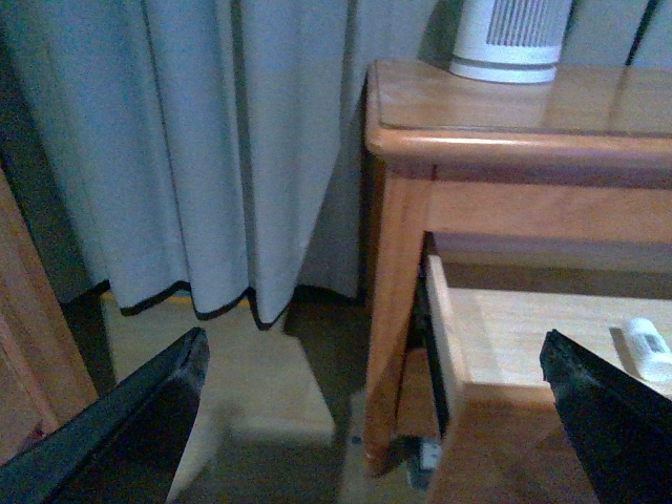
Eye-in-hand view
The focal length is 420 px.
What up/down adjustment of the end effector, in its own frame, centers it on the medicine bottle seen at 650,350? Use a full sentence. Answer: The up/down move of the end effector in its own frame that lines it up with the medicine bottle seen at 650,350 is 5.3 in down.
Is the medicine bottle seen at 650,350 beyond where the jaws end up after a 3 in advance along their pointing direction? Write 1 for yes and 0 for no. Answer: 1
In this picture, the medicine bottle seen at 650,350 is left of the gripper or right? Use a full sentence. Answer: Relative to the gripper, the medicine bottle seen at 650,350 is on the right.
